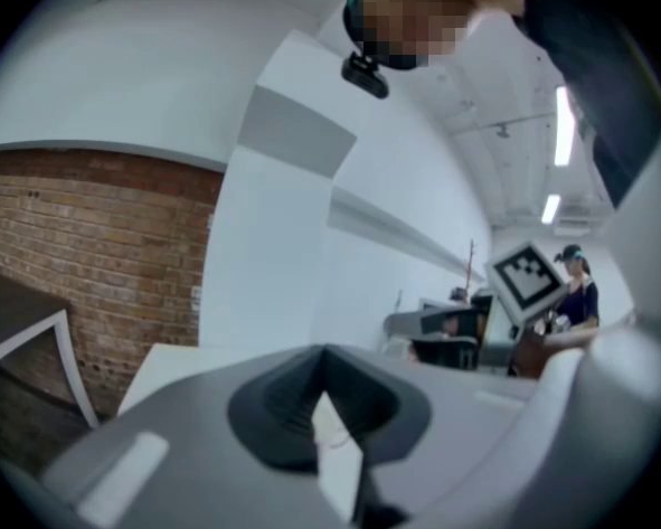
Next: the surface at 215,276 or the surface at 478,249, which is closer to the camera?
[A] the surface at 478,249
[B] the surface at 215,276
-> B
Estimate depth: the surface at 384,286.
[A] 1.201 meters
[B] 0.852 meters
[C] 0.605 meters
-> A
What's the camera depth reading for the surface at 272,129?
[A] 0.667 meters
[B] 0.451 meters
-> B
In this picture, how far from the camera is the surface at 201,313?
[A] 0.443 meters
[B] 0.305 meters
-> A
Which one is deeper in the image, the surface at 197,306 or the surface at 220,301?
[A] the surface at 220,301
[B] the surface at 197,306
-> B
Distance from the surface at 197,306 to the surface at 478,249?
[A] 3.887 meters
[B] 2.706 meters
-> A
